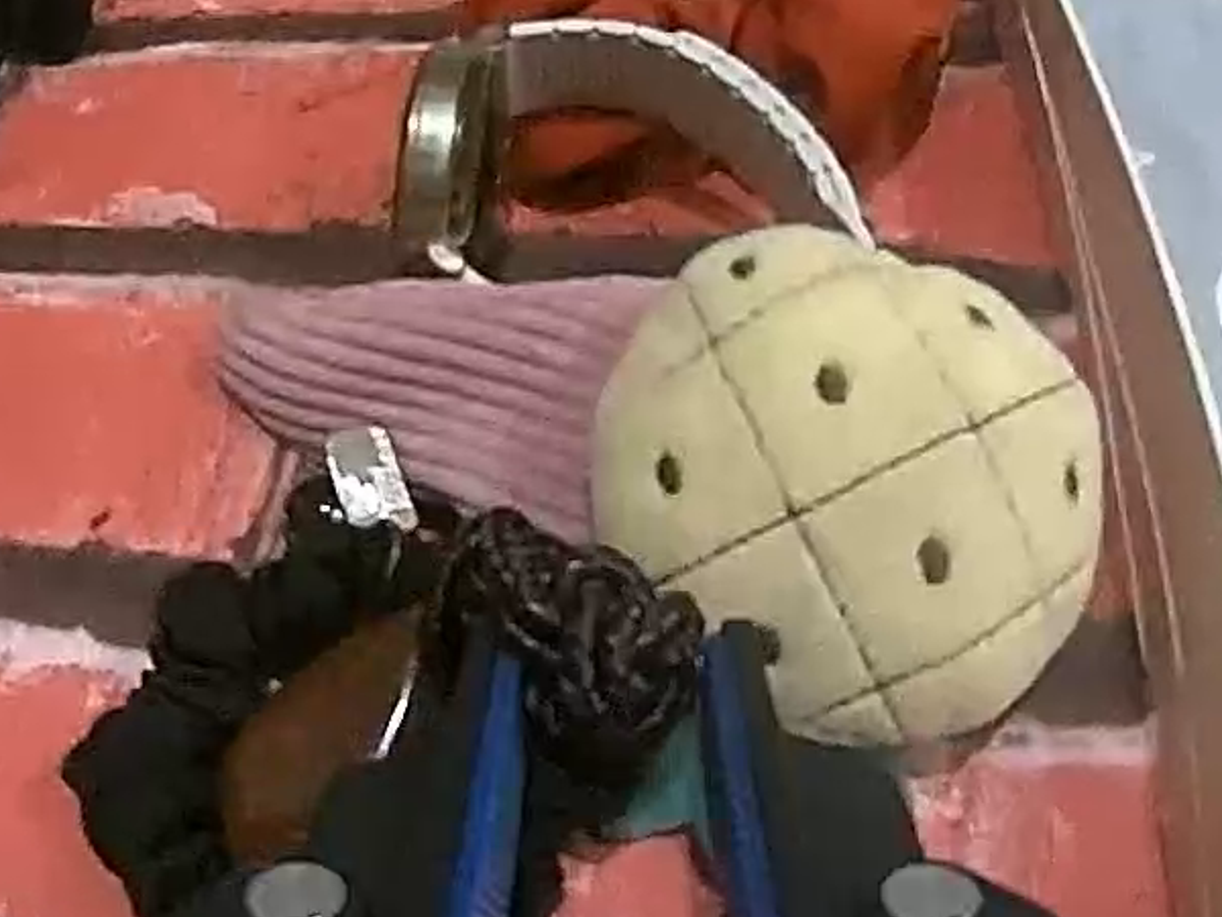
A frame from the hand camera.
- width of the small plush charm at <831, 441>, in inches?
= 2.4
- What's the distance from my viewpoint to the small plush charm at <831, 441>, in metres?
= 0.130
